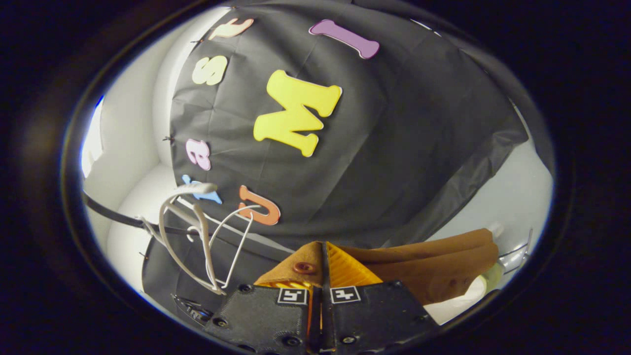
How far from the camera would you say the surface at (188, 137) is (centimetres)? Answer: 62.8
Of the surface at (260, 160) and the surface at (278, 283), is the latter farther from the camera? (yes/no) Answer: No
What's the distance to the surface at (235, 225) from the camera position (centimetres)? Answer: 94.4
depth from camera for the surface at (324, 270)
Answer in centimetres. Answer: 9.3
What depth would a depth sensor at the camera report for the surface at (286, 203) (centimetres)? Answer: 79.6
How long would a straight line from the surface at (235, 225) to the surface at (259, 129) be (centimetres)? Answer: 76.2
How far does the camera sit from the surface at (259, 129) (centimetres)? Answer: 57.9
